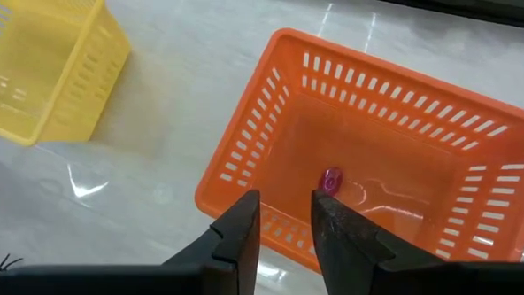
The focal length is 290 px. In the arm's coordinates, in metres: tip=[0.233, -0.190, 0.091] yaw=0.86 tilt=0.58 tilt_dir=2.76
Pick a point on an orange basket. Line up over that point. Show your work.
Orange basket: at (438, 151)
Spot straight below the gripper: (306, 210)
Error right in the picture: about 0.089 m
Error up in the picture: about 0.038 m
Picture right, in the arm's axes = (cos(yaw), sin(yaw)) = (cos(0.86), sin(0.86)) = (0.652, 0.758)
Picture up, in the arm's axes = (-sin(yaw), cos(yaw)) = (-0.758, 0.652)
Move = error right * picture right + error up * picture up = 0.089 * (0.652, 0.758) + 0.038 * (-0.758, 0.652) = (0.029, 0.092) m
Goal = tip + move = (0.233, -0.190) + (0.029, 0.092) = (0.262, -0.098) m
Length of the move = sqrt(0.029^2 + 0.092^2) = 0.096 m
Lined up to begin with (within 0.02 m)? 0.096 >= 0.02, so no
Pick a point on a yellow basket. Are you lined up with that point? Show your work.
Yellow basket: at (57, 47)
Spot straight below the gripper: (306, 210)
Error right in the picture: about -0.213 m
Error up in the picture: about 0.140 m
Picture right, in the arm's axes = (cos(yaw), sin(yaw)) = (cos(0.86), sin(0.86)) = (0.652, 0.758)
Picture up, in the arm's axes = (-sin(yaw), cos(yaw)) = (-0.758, 0.652)
Move = error right * picture right + error up * picture up = -0.213 * (0.652, 0.758) + 0.140 * (-0.758, 0.652) = (-0.245, -0.070) m
Goal = tip + move = (0.233, -0.190) + (-0.245, -0.070) = (-0.012, -0.260) m
Length of the move = sqrt((-0.245)^2 + (-0.070)^2) = 0.255 m
Lined up (within 0.02 m)? 0.255 >= 0.02, so no
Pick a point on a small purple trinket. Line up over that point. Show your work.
Small purple trinket: at (332, 177)
Spot straight below the gripper: (306, 210)
Error right in the picture: about 0.018 m
Error up in the picture: about 0.022 m
Picture right, in the arm's axes = (cos(yaw), sin(yaw)) = (cos(0.86), sin(0.86)) = (0.652, 0.758)
Picture up, in the arm's axes = (-sin(yaw), cos(yaw)) = (-0.758, 0.652)
Move = error right * picture right + error up * picture up = 0.018 * (0.652, 0.758) + 0.022 * (-0.758, 0.652) = (-0.005, 0.028) m
Goal = tip + move = (0.233, -0.190) + (-0.005, 0.028) = (0.228, -0.162) m
Length of the move = sqrt((-0.005)^2 + 0.028^2) = 0.028 m
Lined up to begin with (within 0.02 m)? 0.028 >= 0.02, so no
